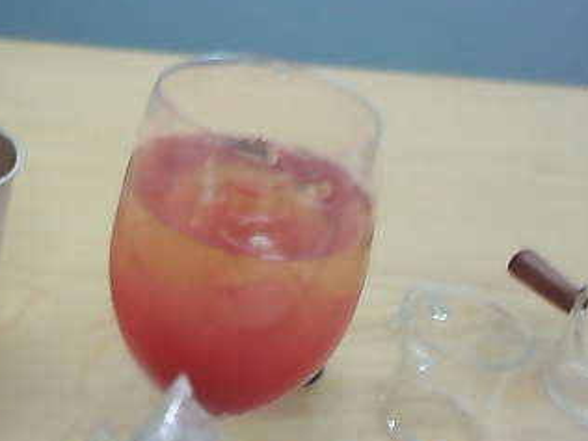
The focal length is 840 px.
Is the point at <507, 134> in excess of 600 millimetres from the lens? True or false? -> True
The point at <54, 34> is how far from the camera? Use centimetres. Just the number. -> 185.1
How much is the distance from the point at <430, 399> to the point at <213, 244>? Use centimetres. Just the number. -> 26.8
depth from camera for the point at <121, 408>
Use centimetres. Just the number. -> 40.3
